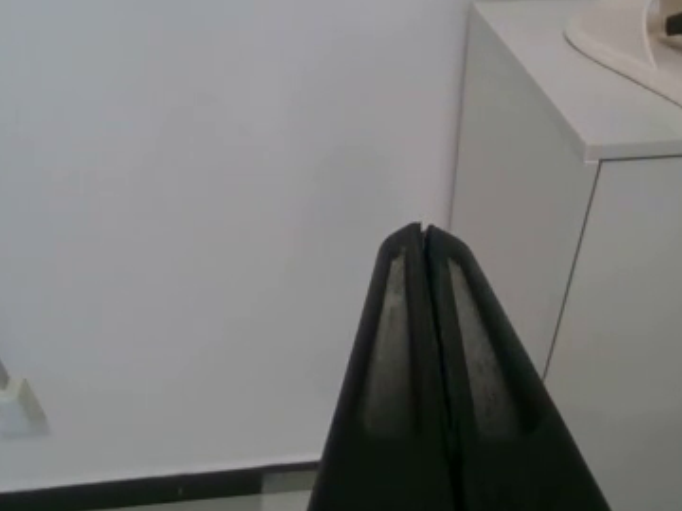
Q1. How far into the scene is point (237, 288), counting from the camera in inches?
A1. About 33.5 in

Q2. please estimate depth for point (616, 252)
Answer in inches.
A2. About 16.7 in

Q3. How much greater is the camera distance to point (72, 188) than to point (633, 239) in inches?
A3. About 12.6 in

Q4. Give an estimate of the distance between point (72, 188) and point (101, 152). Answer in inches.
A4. About 2.4 in

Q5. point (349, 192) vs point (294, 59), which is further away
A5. Point (349, 192)

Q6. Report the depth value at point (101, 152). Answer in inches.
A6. About 28.1 in

